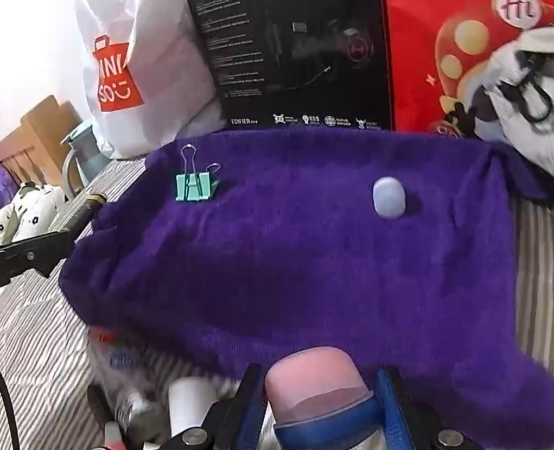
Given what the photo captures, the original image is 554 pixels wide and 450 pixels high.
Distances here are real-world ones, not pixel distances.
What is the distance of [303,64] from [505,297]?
277 millimetres

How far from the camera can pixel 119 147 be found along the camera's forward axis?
1.456ft

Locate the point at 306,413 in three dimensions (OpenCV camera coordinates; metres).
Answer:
(0.008, 0.058, 0.091)

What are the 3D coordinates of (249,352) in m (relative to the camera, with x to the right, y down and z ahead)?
(-0.014, 0.060, 0.151)

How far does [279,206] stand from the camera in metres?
0.28

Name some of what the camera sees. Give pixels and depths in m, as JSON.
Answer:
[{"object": "pink-and-blue cap", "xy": [318, 403], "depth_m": 0.093}]

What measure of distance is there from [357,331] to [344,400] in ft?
0.28

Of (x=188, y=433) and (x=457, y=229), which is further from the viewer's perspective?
(x=457, y=229)

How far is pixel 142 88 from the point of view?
13.76 inches

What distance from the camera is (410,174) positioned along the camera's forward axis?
0.26 meters

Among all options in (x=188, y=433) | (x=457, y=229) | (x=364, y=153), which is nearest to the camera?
(x=188, y=433)

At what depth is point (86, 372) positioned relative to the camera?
0.703 feet

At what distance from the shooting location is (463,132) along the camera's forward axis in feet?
0.81

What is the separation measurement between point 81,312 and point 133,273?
5.7 centimetres

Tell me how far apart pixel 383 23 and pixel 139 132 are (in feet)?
1.03

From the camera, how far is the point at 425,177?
24.8 centimetres

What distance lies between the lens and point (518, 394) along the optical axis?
0.318ft

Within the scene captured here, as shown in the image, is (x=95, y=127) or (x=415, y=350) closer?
(x=415, y=350)
